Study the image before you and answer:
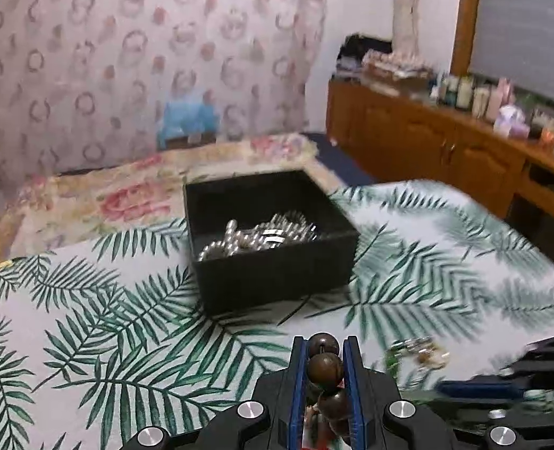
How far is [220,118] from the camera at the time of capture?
2.036m

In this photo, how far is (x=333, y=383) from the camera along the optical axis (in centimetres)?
10.0

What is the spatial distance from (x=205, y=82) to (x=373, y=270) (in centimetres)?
194.8

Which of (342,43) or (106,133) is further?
(342,43)

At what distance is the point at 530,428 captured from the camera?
0.102m

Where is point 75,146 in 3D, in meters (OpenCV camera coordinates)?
(-1.272, -0.519, 1.736)

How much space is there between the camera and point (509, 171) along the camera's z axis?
3.434 feet

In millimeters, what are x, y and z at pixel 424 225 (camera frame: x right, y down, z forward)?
(176, -3, 365)

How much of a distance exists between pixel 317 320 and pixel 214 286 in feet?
0.272

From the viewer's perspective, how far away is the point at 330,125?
228.1cm

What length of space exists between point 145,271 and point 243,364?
0.460 feet

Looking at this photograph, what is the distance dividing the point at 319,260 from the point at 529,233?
4.761 ft

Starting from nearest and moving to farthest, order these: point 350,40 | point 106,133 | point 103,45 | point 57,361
point 57,361, point 103,45, point 106,133, point 350,40

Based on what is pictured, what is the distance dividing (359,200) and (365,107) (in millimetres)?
1673

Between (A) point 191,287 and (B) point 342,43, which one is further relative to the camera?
(B) point 342,43

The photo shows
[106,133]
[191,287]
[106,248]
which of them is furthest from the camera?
[106,133]

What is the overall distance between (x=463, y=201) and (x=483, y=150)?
38.66 inches

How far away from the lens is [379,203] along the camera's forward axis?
1.329ft

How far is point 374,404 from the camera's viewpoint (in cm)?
7.7

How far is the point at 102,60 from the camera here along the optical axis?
1.564 meters

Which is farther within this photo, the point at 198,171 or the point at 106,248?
the point at 198,171

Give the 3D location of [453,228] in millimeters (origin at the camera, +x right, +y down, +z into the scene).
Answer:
(213, 0, 358)

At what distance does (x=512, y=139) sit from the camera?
3.450 ft
